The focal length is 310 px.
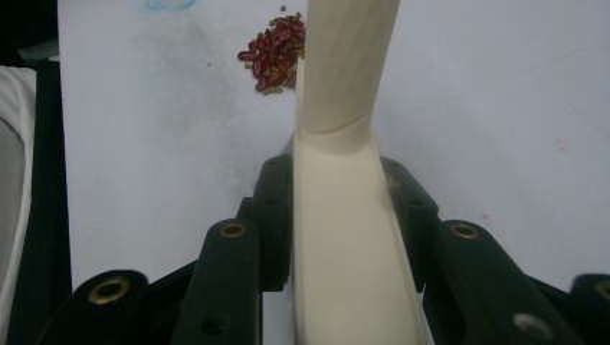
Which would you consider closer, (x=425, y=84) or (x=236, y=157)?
(x=236, y=157)

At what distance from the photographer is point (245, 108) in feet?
0.760

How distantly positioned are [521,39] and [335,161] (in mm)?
263

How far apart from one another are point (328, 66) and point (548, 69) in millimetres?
252

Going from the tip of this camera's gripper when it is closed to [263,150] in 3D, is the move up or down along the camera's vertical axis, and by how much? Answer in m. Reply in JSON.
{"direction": "up", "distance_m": 0.022}

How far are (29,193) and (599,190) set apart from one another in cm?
39.9

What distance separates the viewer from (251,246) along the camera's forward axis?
66mm

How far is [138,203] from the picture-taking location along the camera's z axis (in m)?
0.197

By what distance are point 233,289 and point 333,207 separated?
0.039m

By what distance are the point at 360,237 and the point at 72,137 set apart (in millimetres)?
237

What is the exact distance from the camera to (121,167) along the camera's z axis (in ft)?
0.691

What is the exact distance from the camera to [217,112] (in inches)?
9.07

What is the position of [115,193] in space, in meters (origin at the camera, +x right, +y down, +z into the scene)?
(-0.122, 0.014, 0.201)

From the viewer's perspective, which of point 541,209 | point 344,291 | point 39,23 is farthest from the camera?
point 39,23

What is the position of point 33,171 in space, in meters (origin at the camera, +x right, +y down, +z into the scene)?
(-0.215, 0.000, 0.247)

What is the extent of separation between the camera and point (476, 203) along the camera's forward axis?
0.632 ft

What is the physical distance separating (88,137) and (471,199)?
10.42 inches

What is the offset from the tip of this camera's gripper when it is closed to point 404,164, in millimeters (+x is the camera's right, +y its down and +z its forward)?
(57, -12, 94)

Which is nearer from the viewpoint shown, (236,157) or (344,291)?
(344,291)

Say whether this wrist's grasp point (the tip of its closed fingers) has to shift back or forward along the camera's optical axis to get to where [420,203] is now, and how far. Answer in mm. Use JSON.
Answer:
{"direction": "back", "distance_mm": 32}

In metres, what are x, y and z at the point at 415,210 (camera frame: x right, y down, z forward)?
(0.028, 0.010, 0.078)

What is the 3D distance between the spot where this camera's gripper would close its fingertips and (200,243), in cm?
10.6

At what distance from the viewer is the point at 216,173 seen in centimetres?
20.6

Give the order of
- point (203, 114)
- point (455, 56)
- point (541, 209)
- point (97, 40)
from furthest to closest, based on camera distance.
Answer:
1. point (97, 40)
2. point (455, 56)
3. point (203, 114)
4. point (541, 209)

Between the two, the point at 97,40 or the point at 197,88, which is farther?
the point at 97,40

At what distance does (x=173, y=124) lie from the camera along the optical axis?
226mm

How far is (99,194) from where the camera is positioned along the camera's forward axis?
7.93 inches
